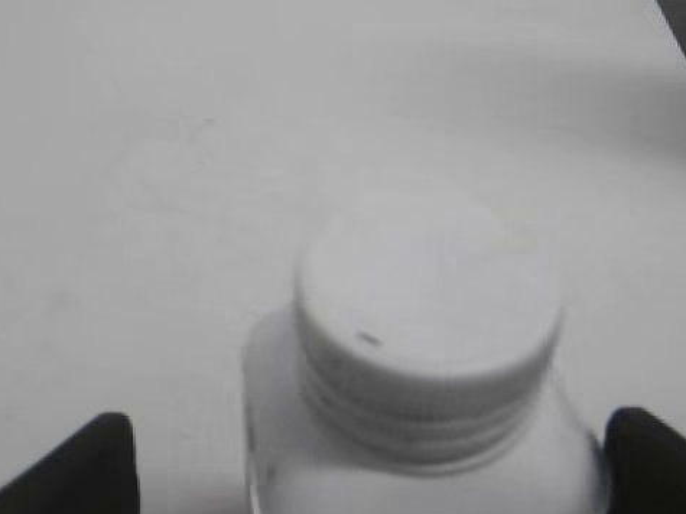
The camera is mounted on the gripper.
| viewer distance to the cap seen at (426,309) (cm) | 9.9 |
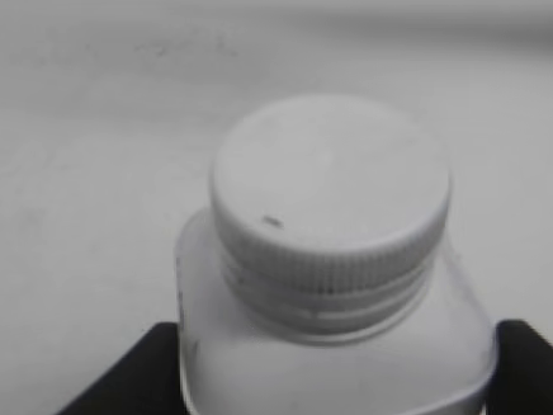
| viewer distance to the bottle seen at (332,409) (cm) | 9.9 |
